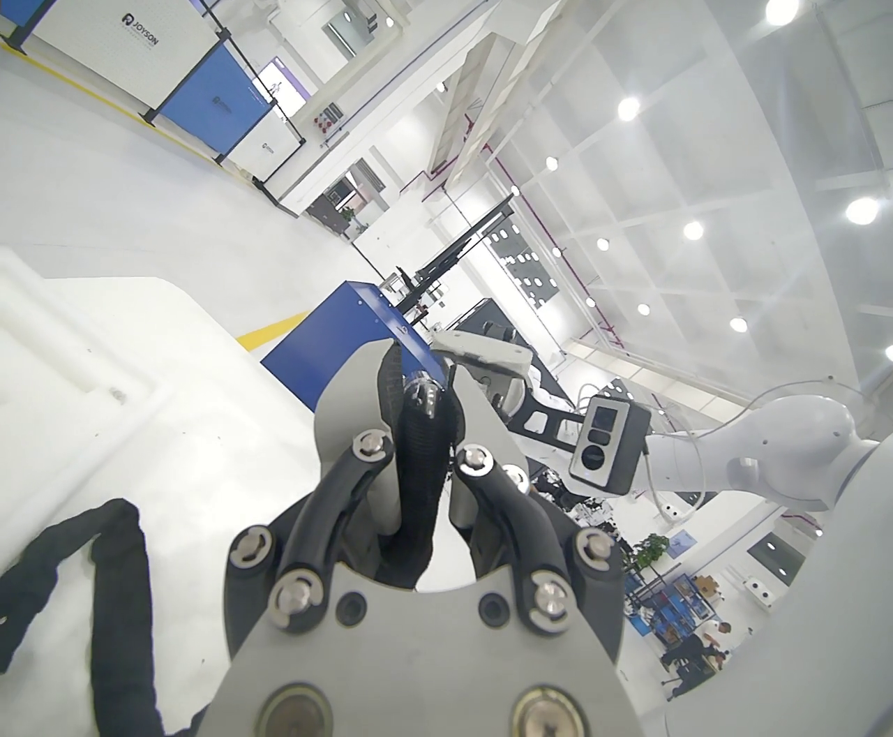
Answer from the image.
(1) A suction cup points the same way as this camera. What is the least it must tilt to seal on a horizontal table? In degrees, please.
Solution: 87
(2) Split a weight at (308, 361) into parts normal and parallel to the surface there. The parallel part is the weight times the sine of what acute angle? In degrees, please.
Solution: 88
